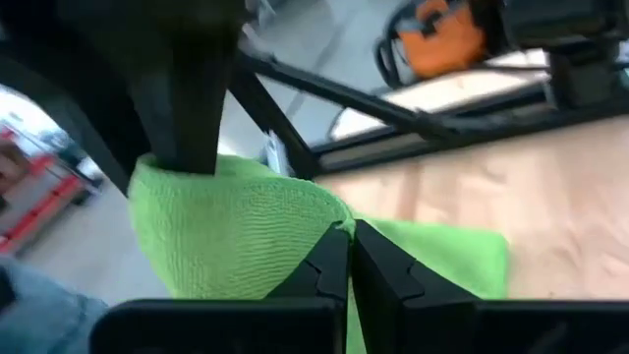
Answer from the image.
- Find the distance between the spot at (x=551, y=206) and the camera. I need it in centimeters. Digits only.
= 28.7
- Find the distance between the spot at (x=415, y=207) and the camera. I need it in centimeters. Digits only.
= 37.2
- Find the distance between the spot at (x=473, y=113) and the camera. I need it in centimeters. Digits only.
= 39.7
